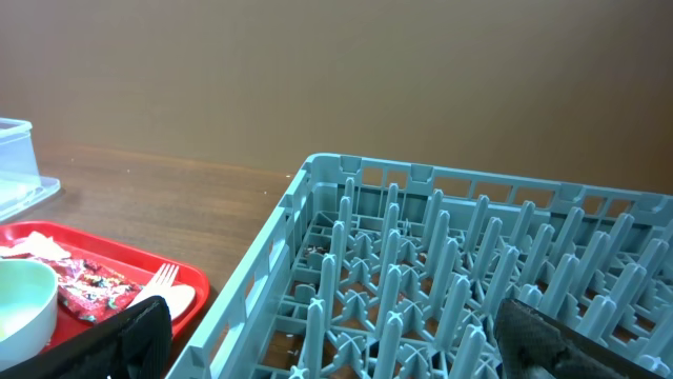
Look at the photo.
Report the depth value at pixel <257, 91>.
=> approx. 59.9 centimetres
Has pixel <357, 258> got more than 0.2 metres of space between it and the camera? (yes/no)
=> yes
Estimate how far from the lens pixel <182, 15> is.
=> approx. 56.8 centimetres
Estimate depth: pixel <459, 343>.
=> approx. 31.3 centimetres
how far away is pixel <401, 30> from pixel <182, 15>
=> approx. 36.3 centimetres
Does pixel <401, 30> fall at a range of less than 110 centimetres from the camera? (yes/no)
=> yes
